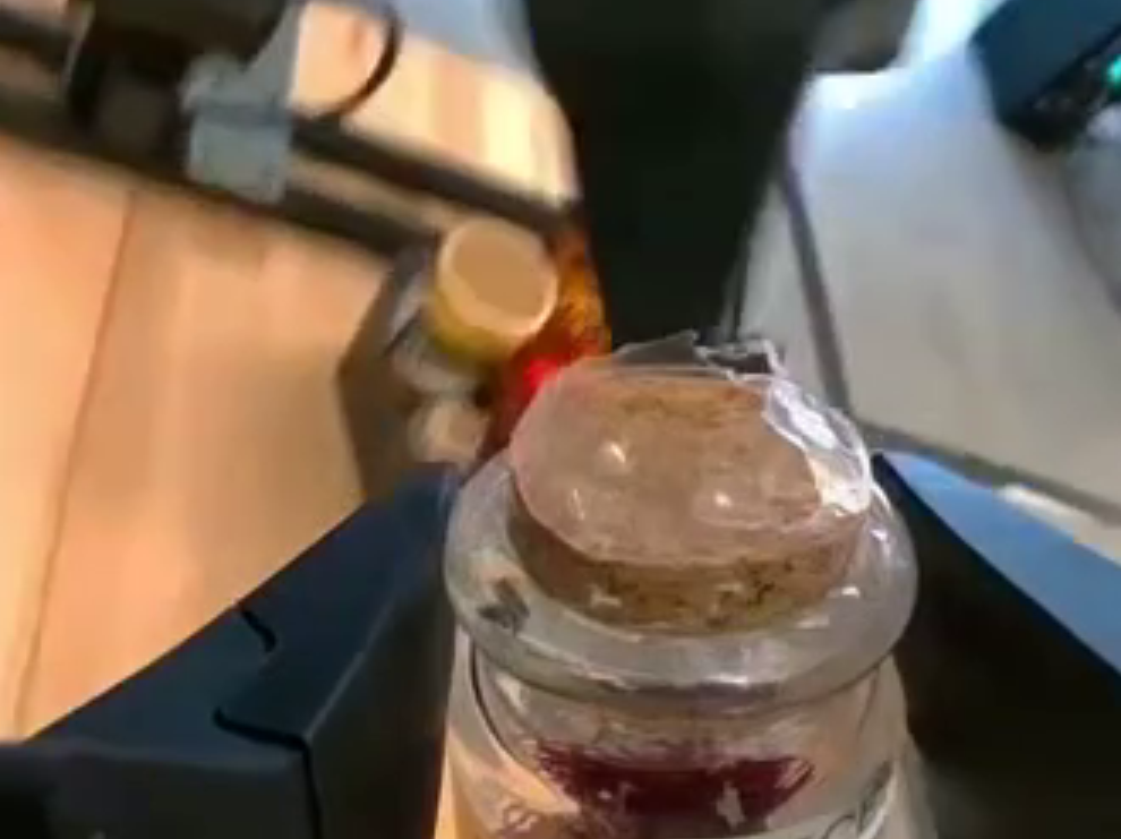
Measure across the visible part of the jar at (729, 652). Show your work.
Physical size ≈ 3.2 cm
Endpoints: (460, 652), (888, 652)
Size in pixels = 888 - 460 = 428 px
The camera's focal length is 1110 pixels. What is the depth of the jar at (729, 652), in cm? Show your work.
Depth = focal length · physical size / size in pixels = 1110 · 3.2 / 428 = 8.3 cm
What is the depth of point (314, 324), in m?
0.59
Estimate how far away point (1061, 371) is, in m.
2.85
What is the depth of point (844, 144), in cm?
284.1
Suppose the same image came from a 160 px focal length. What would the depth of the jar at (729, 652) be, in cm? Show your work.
Depth = focal length · physical size / size in pixels = 160 · 3.2 / 428 = 1.2 cm
